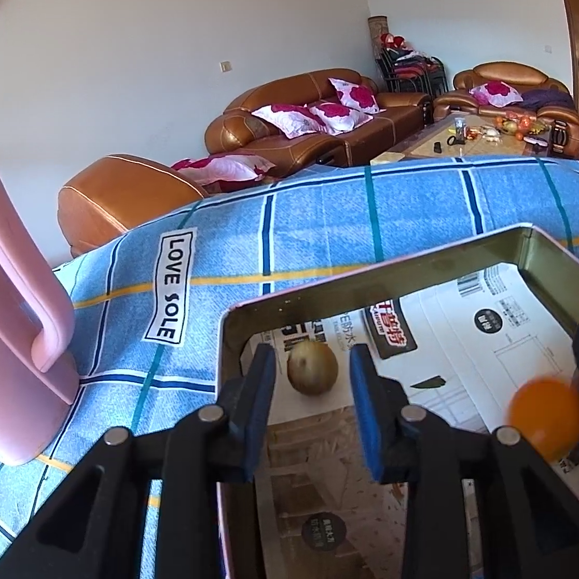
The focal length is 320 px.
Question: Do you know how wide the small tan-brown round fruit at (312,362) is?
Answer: 2.6 centimeters

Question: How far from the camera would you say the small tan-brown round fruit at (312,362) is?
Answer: 15.6 centimeters

